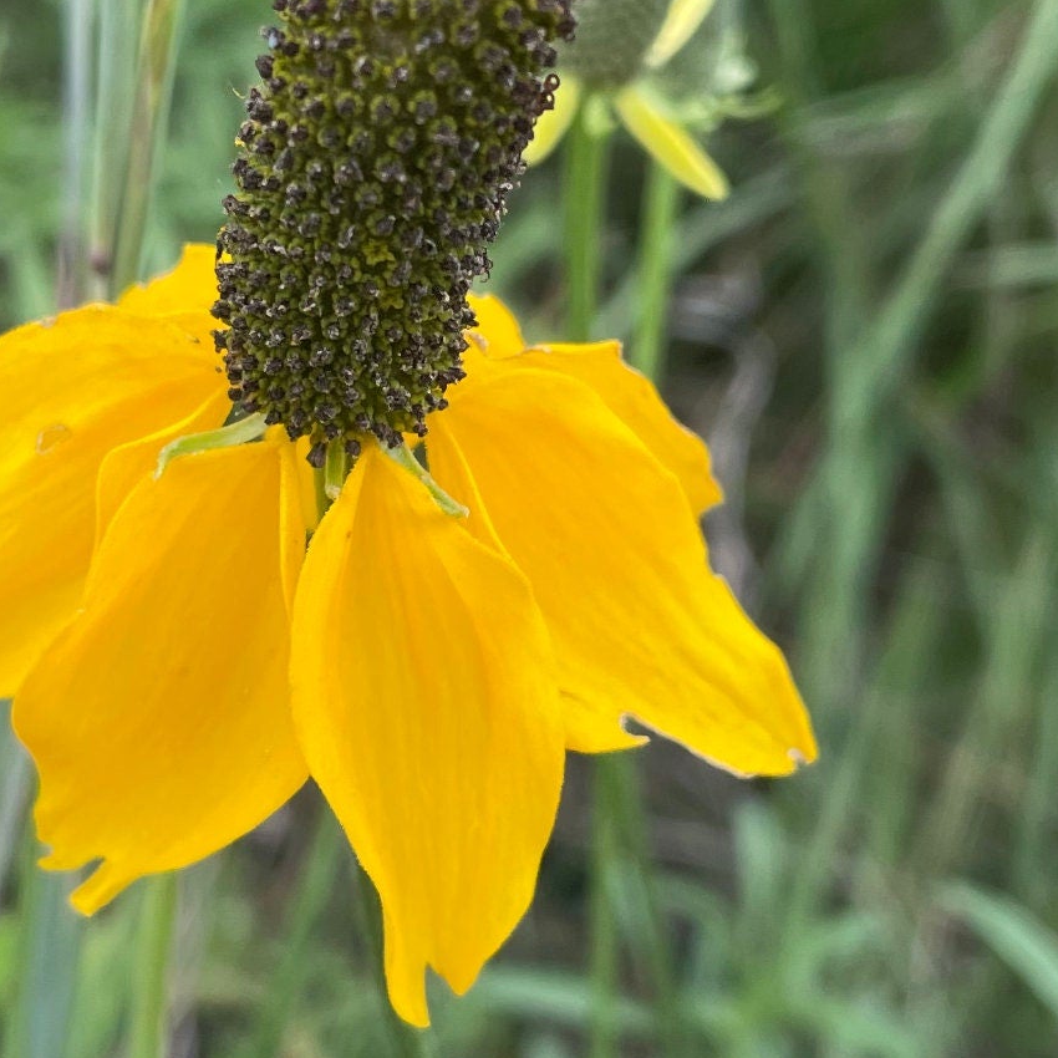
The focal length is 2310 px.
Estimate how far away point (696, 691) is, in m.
0.107
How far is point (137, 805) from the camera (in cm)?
10.4
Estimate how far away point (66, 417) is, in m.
0.106
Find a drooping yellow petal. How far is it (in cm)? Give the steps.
Position in the image: (425, 718)
Endpoints: (370, 446), (467, 986)
Span in the image = √((467 − 370)² + (986 − 446)²) = 549 px
Real span ≈ 2.4 cm
Depth = focal length × real span ÷ span in the image = 2310 × 2.4 ÷ 549 = 10.1 cm
